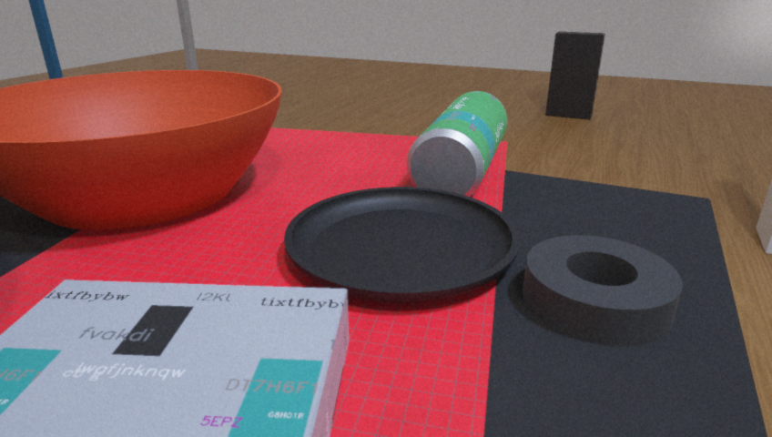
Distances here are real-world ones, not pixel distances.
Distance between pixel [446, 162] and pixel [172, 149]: 16.8 centimetres
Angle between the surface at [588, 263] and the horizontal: 90°
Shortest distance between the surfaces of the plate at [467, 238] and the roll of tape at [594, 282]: 0.7 centimetres
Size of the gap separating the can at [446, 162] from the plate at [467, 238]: 0.5 centimetres
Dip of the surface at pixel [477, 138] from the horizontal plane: 47°
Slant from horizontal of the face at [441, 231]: 0°
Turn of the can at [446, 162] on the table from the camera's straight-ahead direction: 19°
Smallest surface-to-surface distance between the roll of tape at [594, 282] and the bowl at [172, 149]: 18.2 centimetres
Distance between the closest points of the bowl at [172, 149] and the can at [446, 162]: 9.4 centimetres
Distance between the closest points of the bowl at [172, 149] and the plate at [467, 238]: 5.6 centimetres
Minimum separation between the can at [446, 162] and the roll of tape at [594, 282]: 8.3 centimetres
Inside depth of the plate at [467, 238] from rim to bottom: 1.0 centimetres
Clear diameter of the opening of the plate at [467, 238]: 12.3 centimetres
